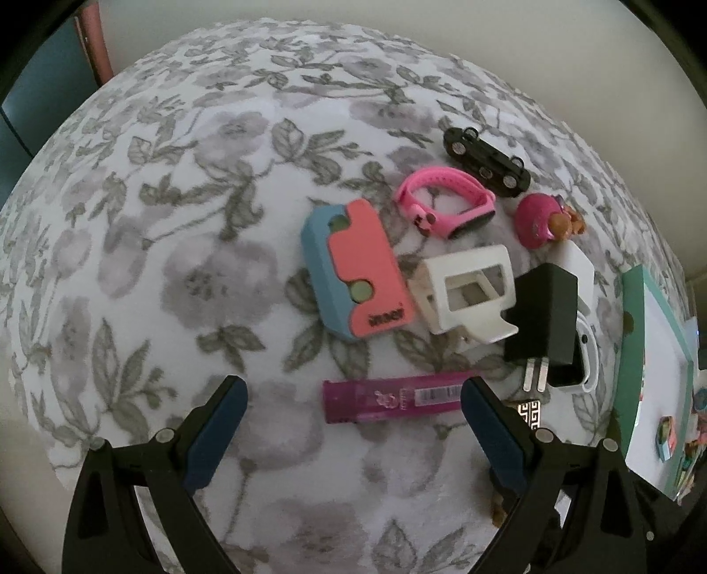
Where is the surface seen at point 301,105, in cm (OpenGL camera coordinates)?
(-4.4, 16.9, -18.5)

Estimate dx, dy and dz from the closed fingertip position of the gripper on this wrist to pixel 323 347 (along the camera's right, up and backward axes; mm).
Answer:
(-14, 13, -2)

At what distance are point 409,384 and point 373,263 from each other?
0.060 m

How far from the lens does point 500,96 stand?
9.76 inches

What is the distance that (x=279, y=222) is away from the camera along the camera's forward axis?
0.493 feet

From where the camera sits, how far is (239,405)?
0.104 m

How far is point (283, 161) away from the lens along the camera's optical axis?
165 mm

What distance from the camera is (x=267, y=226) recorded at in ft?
0.488

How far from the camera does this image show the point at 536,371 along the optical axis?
5.13 inches

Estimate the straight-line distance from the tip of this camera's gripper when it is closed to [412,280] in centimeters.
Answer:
6.0

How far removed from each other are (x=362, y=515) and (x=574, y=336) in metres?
0.147

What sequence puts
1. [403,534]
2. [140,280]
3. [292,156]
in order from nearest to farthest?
[403,534], [140,280], [292,156]

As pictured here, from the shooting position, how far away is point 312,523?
10.5cm

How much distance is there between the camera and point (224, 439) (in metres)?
0.084

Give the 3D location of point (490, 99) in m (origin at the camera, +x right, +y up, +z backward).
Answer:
(0.174, 0.258, -0.237)

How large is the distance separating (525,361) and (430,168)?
5.30 inches

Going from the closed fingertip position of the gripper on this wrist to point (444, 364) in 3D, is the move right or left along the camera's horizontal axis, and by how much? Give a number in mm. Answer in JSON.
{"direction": "right", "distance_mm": 49}

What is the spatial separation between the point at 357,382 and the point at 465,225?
0.107 metres

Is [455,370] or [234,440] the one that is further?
[455,370]

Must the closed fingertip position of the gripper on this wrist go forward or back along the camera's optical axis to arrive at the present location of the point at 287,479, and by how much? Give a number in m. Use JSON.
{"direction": "back", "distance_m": 0.020}

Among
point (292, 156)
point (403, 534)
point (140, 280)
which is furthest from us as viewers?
point (292, 156)

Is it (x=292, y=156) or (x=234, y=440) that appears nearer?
(x=234, y=440)

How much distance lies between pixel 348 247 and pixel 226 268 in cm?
6.9

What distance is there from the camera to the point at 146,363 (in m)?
0.117

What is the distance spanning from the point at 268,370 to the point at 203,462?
6.3cm

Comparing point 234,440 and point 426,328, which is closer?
point 234,440

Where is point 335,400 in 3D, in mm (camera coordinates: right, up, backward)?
(-8, -43, -116)
